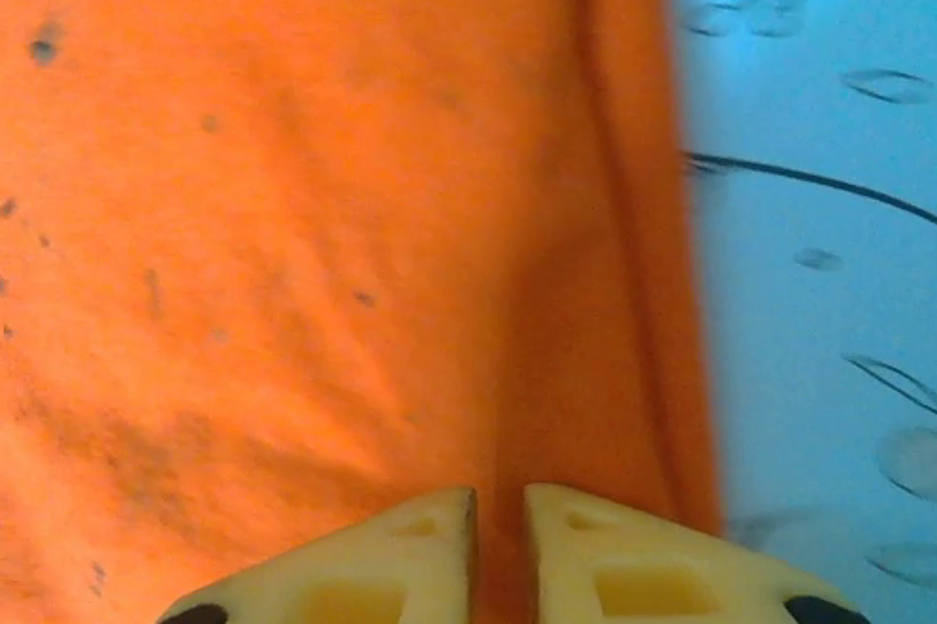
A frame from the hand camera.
Measured sideways from the fingers, the position of the orange cloth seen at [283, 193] is 29 millimetres left.
In end-effector coordinates, the vertical delta from the gripper's pointing axis to the orange cloth is 35 millimetres up.
In the gripper's forward direction, the gap from the tips to the orange cloth measures 23 millimetres.
